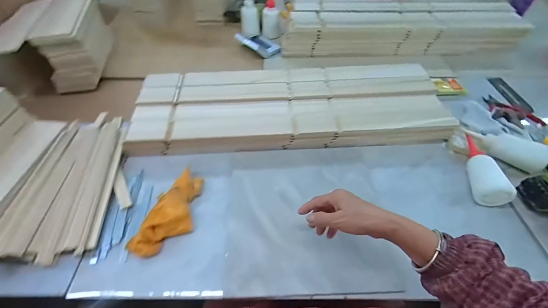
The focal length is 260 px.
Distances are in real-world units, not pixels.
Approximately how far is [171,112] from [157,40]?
1.762 feet

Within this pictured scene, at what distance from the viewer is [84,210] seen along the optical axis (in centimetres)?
48.8

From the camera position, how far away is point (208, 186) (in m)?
0.541

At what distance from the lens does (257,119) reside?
1.992ft

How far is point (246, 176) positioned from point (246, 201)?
0.199 ft

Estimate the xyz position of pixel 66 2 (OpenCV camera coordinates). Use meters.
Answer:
(-0.598, -0.437, 0.736)

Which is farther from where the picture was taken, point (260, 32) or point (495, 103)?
point (260, 32)

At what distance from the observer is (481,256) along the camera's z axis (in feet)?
0.926

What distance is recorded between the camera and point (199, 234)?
48.4 cm

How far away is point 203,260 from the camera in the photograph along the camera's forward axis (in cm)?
45.8

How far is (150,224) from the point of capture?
0.463 meters

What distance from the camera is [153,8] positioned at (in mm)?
927

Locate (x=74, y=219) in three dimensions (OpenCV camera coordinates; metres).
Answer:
(-0.372, 0.122, 0.475)

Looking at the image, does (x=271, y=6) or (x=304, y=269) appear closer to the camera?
(x=304, y=269)

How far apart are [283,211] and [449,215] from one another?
348 mm

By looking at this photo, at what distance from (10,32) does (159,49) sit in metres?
0.399

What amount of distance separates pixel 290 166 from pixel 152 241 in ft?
1.003

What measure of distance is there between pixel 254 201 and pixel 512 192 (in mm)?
491

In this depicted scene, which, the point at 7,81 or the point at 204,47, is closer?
the point at 7,81

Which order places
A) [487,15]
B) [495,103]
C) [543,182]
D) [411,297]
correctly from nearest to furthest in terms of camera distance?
[411,297], [543,182], [495,103], [487,15]

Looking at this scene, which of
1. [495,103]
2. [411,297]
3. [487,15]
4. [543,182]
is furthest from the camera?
[487,15]

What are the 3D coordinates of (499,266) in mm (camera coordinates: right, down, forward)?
(251, 126, 284)

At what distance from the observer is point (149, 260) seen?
0.458 m
